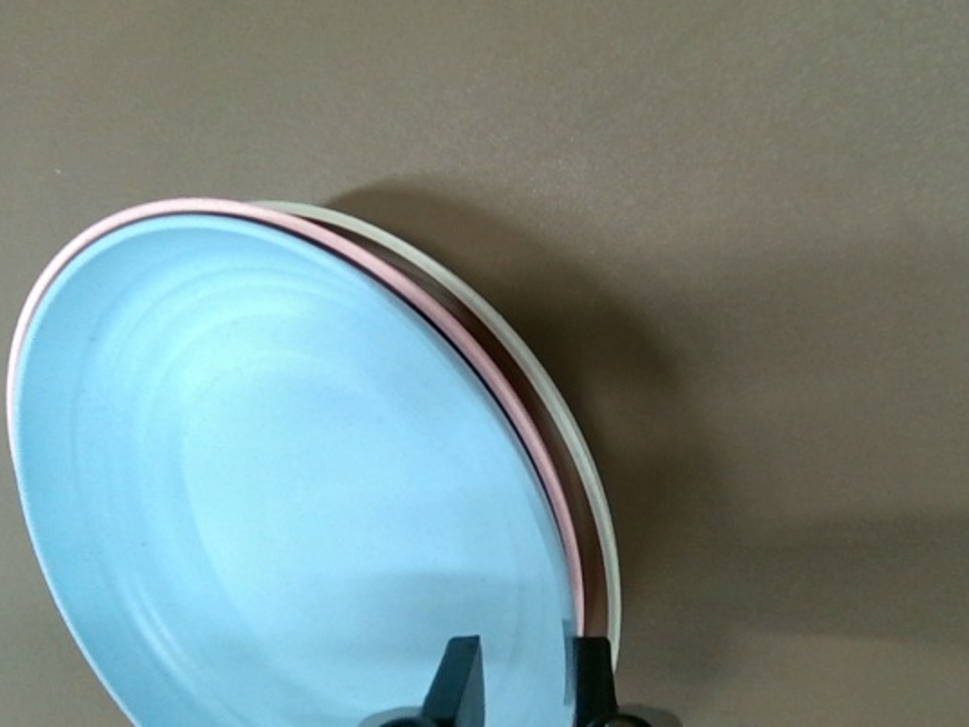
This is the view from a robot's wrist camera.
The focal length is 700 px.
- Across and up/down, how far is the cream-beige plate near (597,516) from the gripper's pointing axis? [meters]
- Right 0.017 meters, up 0.037 meters.
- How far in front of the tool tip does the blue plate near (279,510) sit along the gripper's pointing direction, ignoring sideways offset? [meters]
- Roughly 0.053 meters.
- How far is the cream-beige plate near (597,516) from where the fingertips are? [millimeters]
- Roughly 41 millimeters.
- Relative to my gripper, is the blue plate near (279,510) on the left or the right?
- Left.
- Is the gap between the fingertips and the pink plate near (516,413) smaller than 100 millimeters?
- Yes.
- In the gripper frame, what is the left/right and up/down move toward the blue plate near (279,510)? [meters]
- Left 0.078 meters, up 0.027 meters.
